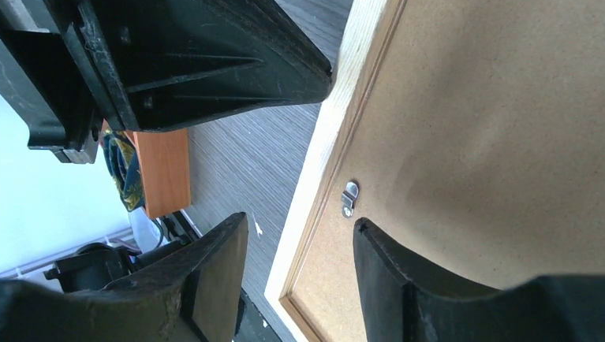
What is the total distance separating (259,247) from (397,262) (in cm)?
21.2

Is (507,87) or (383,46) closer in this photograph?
(507,87)

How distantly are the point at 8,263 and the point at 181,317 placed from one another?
0.719m

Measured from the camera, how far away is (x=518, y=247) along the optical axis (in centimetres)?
12.4

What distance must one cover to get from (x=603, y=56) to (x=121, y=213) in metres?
0.738

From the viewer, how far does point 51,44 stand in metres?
0.095

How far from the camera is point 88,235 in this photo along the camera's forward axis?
65.0 centimetres

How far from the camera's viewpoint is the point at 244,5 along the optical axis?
4.22 inches

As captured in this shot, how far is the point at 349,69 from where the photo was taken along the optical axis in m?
0.141

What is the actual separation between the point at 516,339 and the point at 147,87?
11.7cm

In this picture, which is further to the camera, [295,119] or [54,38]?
[295,119]

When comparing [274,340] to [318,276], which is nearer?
[318,276]

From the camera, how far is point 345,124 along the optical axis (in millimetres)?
156

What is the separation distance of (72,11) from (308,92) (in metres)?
0.084

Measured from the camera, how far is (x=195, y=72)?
11.8 cm

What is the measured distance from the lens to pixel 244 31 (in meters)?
0.109

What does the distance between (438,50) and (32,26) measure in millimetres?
123

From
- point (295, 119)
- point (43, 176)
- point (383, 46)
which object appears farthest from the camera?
point (43, 176)

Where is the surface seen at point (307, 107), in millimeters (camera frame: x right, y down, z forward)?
(3, -36, 195)

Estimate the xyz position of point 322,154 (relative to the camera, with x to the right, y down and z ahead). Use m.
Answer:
(0.010, -0.008, 0.167)

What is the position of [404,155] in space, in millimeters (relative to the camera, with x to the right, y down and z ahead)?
(46, -7, 152)

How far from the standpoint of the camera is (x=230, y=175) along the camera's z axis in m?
0.294

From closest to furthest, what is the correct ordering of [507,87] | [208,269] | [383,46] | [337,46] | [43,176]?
[208,269]
[507,87]
[383,46]
[337,46]
[43,176]
